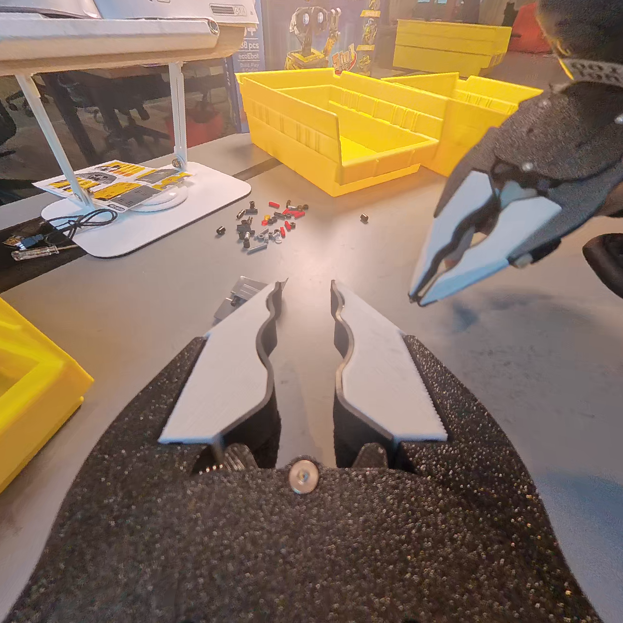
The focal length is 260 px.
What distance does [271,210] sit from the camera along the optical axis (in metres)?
0.357

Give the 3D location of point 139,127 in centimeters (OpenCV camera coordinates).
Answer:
(-133.7, -143.3, 203.0)

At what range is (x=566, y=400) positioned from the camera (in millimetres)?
194

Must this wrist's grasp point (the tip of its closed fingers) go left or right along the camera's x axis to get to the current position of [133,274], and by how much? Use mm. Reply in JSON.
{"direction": "left", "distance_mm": 180}

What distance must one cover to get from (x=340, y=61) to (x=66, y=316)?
0.670m

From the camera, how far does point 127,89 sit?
1.468 m

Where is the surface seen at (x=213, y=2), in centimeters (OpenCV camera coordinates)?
(-10.2, -32.4, 27.4)

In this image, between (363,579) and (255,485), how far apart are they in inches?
0.90

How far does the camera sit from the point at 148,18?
0.234m

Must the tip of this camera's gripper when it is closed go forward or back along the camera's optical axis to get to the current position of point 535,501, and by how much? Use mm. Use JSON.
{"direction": "back", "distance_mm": 101}

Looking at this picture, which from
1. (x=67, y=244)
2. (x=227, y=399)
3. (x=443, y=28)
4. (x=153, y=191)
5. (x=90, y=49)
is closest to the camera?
(x=227, y=399)

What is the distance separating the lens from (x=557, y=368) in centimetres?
21.1

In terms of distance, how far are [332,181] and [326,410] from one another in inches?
12.29

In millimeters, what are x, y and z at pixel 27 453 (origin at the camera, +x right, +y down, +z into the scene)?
(-145, 73, 134)

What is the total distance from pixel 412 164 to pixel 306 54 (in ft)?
1.096

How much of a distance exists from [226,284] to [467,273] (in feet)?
0.689

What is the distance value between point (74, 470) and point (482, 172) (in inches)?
13.11

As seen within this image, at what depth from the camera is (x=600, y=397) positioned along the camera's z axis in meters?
0.196

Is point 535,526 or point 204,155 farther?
point 204,155

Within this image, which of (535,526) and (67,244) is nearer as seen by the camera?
(535,526)

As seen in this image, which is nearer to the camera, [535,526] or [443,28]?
[535,526]

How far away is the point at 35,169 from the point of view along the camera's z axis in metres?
1.939

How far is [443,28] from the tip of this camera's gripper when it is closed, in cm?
102.7

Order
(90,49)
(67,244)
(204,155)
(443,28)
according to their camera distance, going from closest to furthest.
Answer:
(90,49), (67,244), (204,155), (443,28)

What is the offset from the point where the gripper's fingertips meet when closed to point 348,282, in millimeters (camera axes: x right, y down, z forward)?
(38, -15, 116)

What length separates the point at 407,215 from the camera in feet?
1.181

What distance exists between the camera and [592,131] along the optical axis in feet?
0.511
